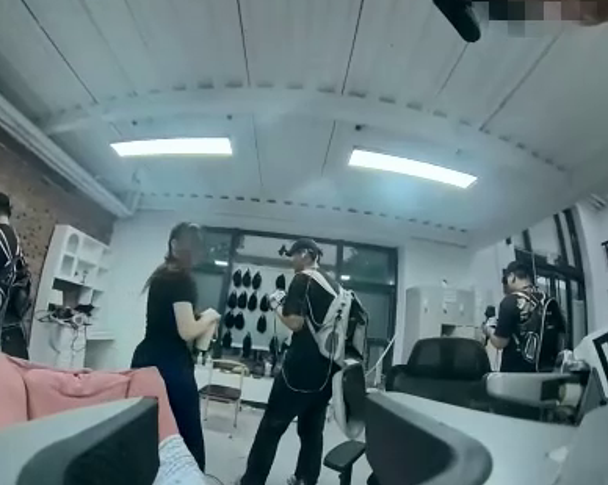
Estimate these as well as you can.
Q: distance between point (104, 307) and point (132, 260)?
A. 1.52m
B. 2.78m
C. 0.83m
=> C
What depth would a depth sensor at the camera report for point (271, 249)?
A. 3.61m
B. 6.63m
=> A
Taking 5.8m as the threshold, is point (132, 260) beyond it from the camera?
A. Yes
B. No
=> B
